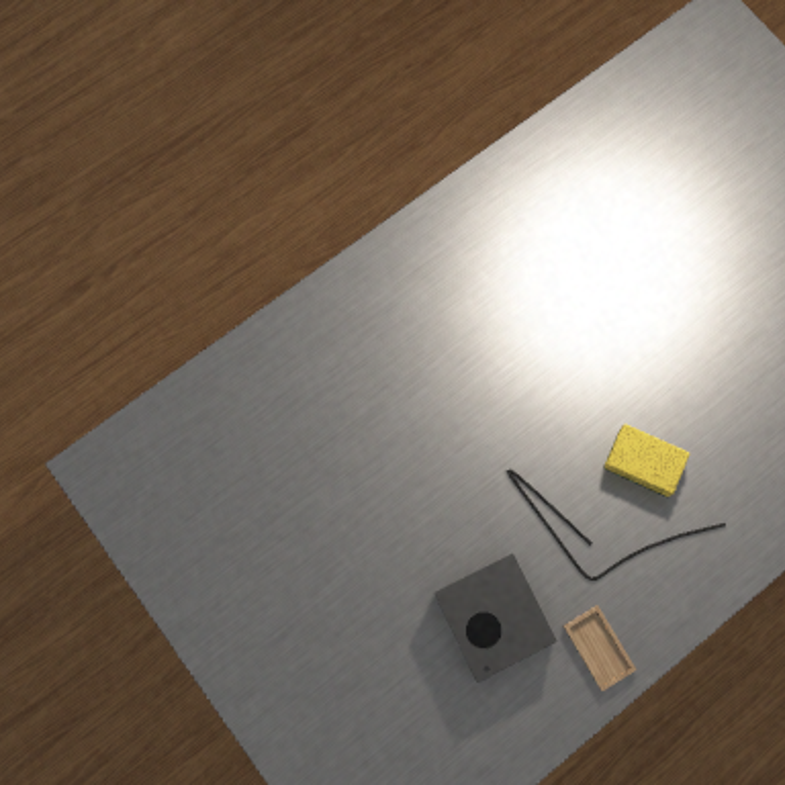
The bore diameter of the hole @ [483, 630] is 4.2cm.
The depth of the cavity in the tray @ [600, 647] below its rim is 0.8cm.
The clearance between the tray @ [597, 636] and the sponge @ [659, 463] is 15.9cm.
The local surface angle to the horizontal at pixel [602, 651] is 0 deg.
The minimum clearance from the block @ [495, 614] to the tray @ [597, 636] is 1.8cm.
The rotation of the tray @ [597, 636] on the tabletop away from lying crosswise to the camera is 61 deg.
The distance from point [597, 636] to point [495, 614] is 13.6cm.
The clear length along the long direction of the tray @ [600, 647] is 7.8cm.
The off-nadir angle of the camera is 14 deg.
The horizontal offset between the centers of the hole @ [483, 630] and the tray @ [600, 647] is 14.3cm.
